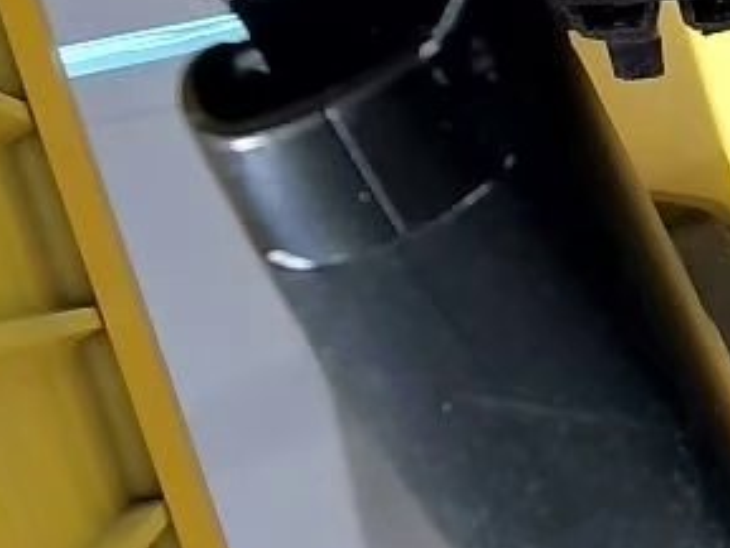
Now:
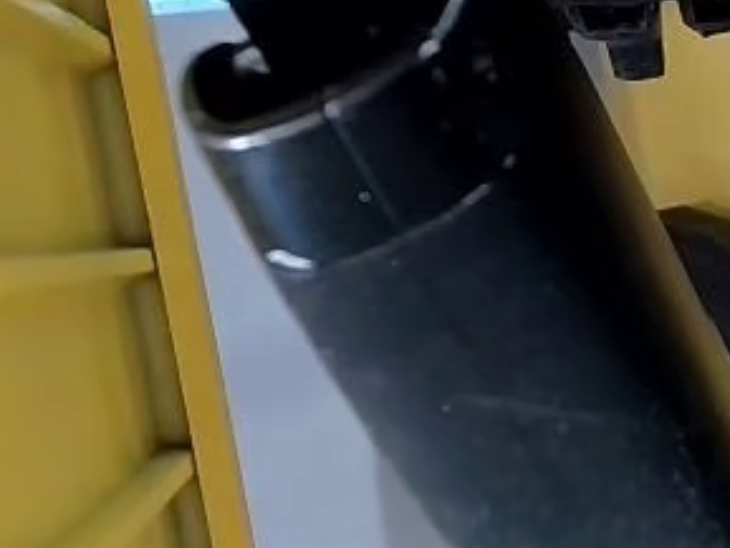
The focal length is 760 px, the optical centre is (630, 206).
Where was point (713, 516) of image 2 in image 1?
on the gripper
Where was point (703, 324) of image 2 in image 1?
on the gripper
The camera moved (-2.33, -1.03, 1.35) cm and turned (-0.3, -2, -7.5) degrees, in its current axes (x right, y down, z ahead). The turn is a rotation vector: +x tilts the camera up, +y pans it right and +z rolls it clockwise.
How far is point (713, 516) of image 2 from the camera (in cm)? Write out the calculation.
Match in image 1: it moves with the camera, so can't triangulate
Depth ≈ 7.3 cm
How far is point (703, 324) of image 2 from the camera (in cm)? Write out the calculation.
Match in image 1: it moves with the camera, so can't triangulate
Depth ≈ 7.6 cm
